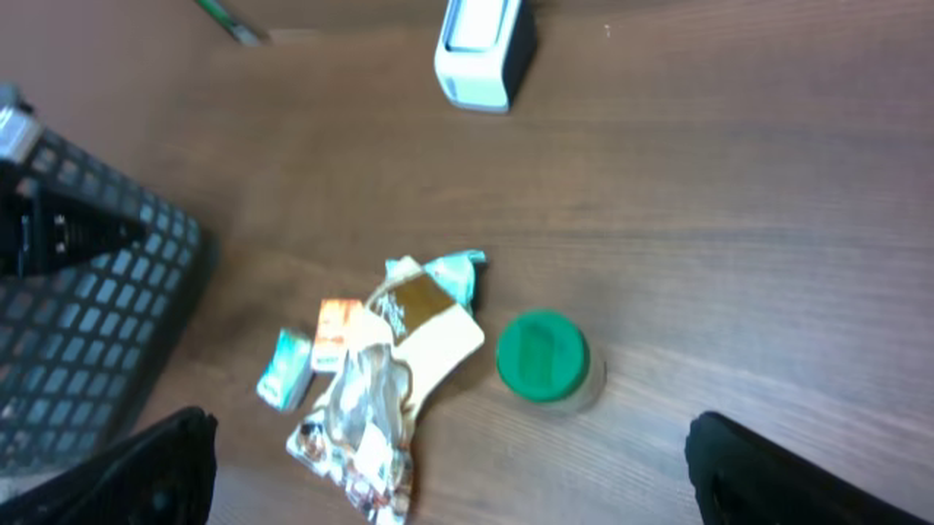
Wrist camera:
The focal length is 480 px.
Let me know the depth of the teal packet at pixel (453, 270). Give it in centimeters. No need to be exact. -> 45
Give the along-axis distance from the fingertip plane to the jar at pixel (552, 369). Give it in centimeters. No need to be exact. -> 20
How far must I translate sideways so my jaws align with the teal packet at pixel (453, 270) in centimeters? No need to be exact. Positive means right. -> -1
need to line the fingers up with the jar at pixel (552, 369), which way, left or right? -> right
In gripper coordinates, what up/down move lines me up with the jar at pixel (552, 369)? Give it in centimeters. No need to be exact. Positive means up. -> -14
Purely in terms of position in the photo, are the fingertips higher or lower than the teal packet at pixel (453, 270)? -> lower
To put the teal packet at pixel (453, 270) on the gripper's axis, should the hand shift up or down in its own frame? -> down
